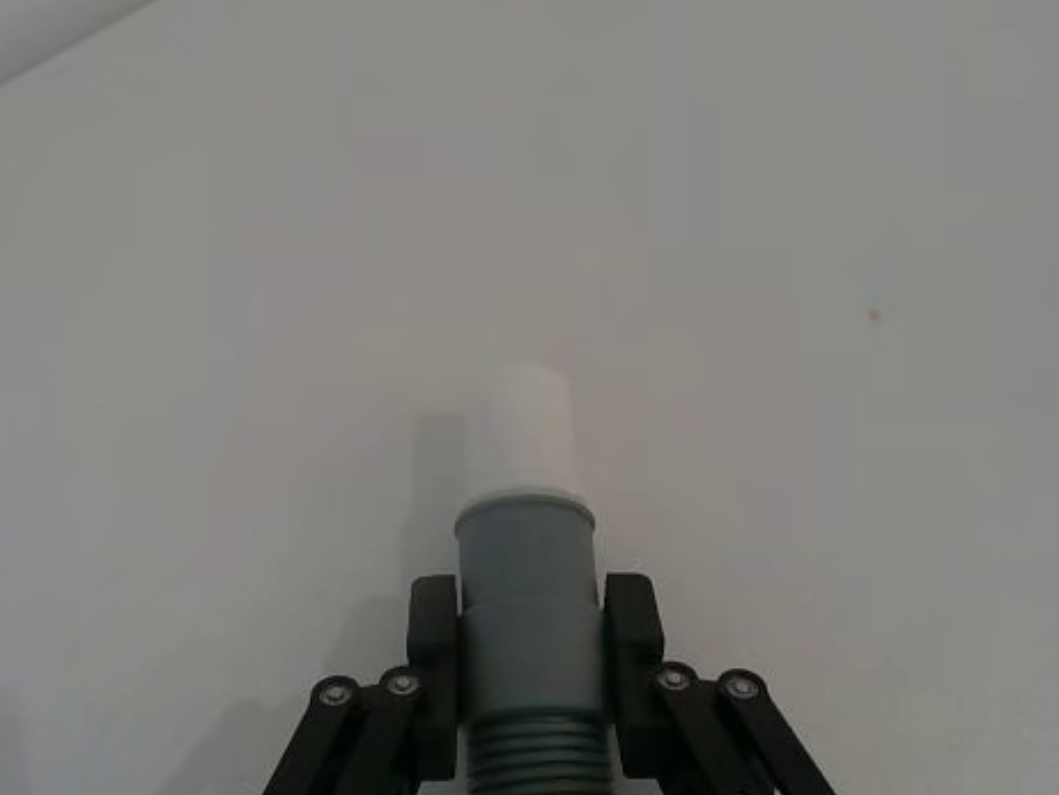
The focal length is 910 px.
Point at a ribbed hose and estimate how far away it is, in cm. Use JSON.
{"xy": [524, 754], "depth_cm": 14.1}
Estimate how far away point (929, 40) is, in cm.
22.0
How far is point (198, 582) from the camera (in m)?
0.184
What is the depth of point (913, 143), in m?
0.207
